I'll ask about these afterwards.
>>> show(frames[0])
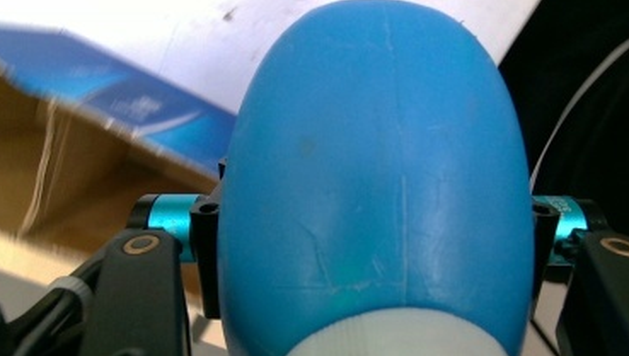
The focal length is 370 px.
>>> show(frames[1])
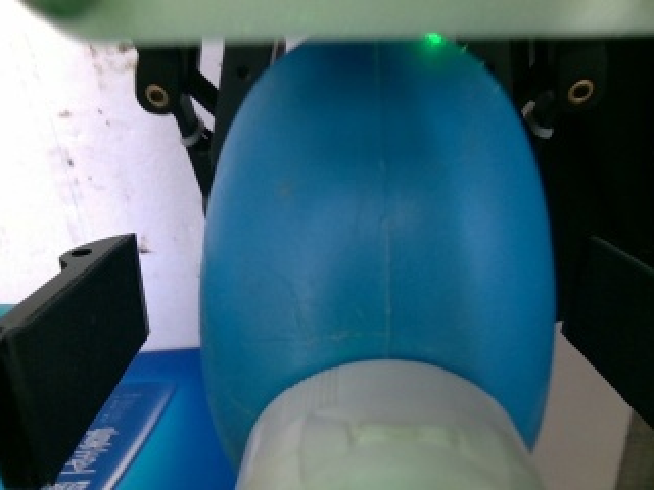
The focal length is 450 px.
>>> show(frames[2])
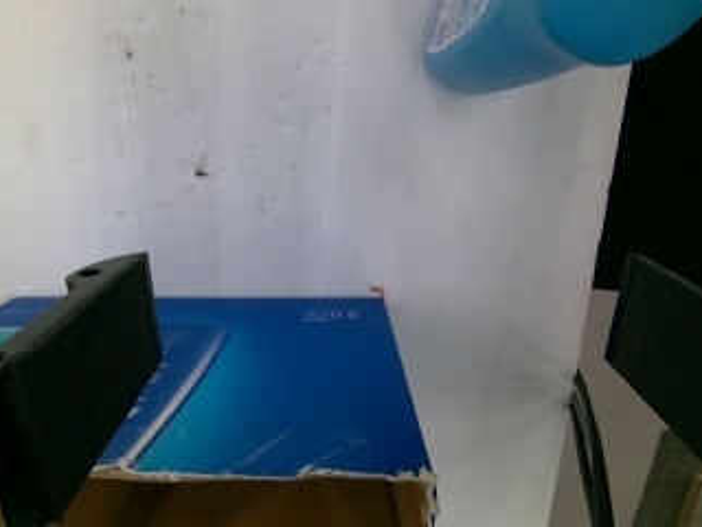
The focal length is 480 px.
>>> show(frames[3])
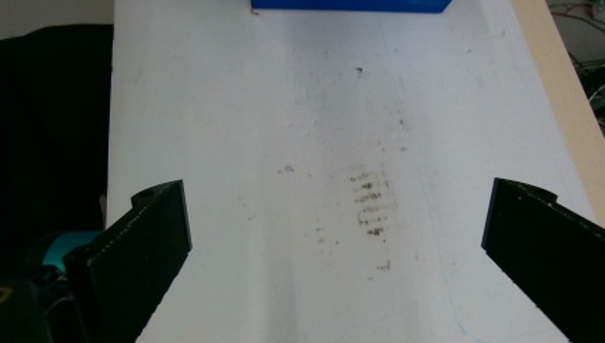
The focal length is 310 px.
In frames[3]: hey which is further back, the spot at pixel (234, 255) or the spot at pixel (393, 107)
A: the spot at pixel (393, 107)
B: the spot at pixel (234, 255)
A
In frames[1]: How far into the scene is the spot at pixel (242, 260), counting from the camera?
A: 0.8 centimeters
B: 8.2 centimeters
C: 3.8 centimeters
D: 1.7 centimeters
B
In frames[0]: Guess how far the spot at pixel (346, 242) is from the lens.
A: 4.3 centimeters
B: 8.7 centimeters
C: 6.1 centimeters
C
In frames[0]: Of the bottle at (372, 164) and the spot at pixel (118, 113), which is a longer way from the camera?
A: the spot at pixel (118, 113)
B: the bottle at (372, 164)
A
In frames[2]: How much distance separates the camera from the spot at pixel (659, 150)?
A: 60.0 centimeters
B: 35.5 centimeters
B
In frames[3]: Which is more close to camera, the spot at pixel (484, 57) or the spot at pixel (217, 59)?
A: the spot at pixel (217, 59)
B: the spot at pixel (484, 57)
A
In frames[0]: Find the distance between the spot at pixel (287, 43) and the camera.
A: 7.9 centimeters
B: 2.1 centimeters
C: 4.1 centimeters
A
